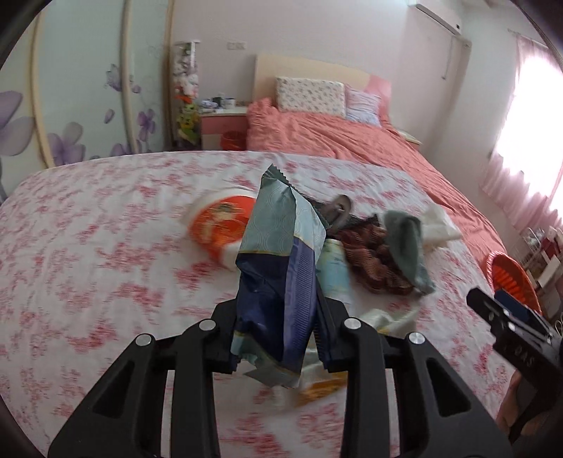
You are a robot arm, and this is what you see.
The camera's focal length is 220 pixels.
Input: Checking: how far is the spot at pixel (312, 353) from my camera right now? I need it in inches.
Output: About 5.2 inches from the camera.
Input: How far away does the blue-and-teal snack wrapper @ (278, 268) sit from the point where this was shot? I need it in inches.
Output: 3.3 inches from the camera.
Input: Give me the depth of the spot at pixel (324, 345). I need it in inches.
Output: The spot at pixel (324, 345) sits about 2.8 inches away.
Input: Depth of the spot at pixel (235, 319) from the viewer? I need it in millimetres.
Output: Depth: 81 millimetres.
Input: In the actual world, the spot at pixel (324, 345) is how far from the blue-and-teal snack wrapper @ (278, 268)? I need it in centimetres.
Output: That's roughly 3.4 centimetres.
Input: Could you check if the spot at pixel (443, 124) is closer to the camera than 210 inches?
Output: Yes.
